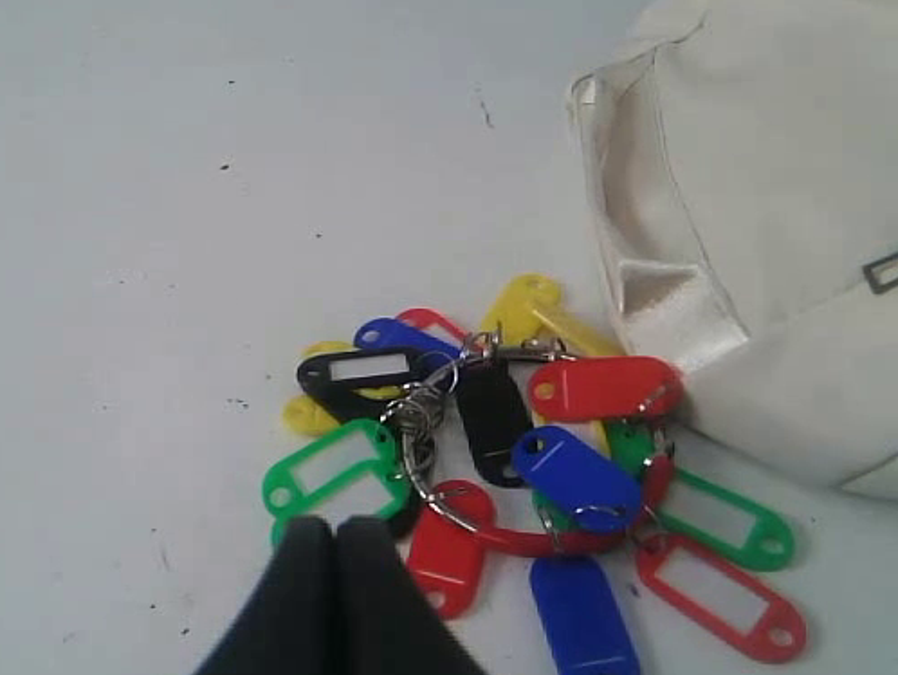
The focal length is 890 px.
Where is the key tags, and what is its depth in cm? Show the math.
Pixel: (522, 459)
Opposite edges: (524, 438), (631, 523)
Span in pixels = sqrt((631 - 524)^2 + (523 - 438)^2) = 137 px
Real span: about 4.4 cm
Distance = focal length * real span / span in pixels = 890 * 4.4 / 137 = 28.6 cm
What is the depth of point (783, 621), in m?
0.249
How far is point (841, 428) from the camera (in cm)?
25.4
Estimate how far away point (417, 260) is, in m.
0.380
